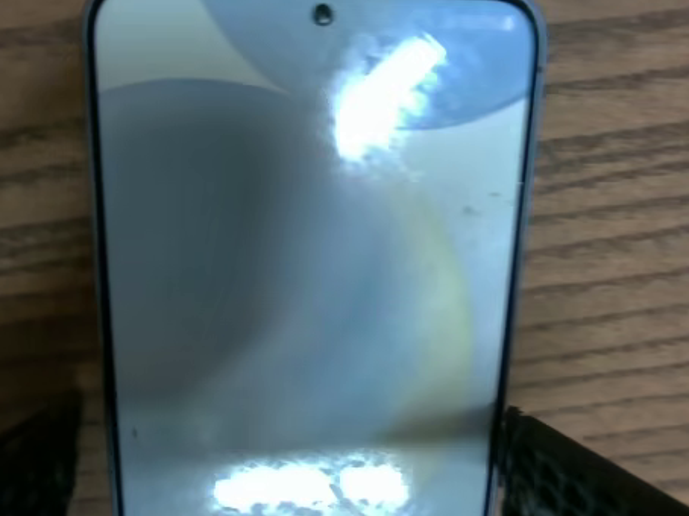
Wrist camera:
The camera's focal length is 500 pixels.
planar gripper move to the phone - 0.3 centimeters right / 3.0 centimeters up
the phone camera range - 8.6 centimeters
